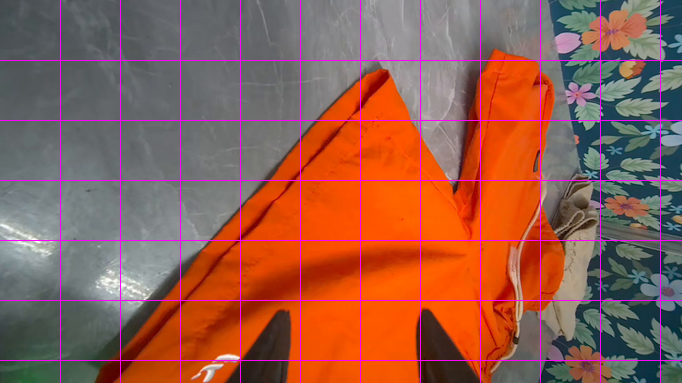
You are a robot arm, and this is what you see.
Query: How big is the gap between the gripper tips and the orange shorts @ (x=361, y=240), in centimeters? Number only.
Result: 17.3
